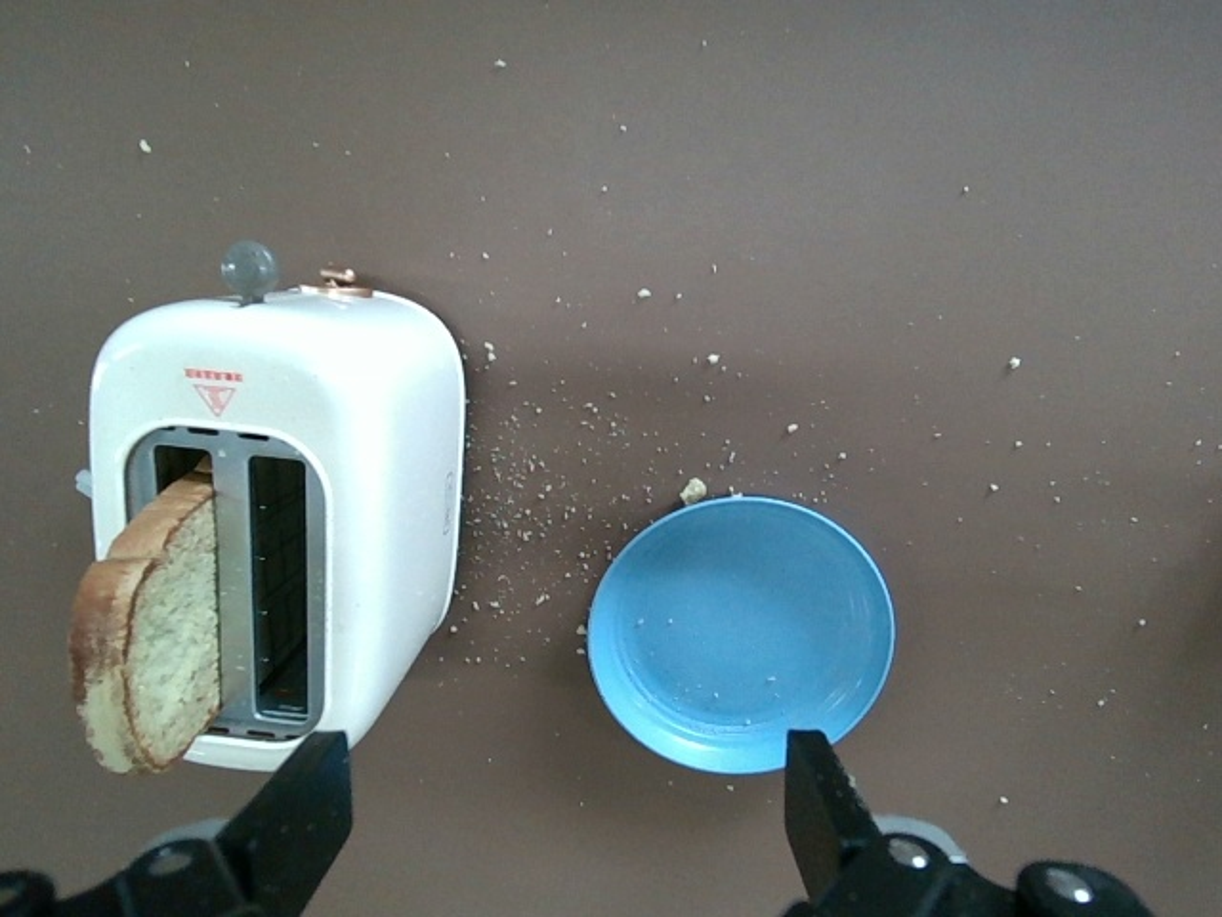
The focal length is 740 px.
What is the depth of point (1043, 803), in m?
0.53
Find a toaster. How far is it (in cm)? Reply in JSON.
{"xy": [319, 400], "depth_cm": 30.2}
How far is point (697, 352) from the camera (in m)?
0.45
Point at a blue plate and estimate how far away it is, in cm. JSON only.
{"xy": [745, 619], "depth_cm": 49.1}
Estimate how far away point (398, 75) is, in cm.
41.7
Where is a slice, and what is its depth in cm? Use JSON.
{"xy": [146, 621], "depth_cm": 27.4}
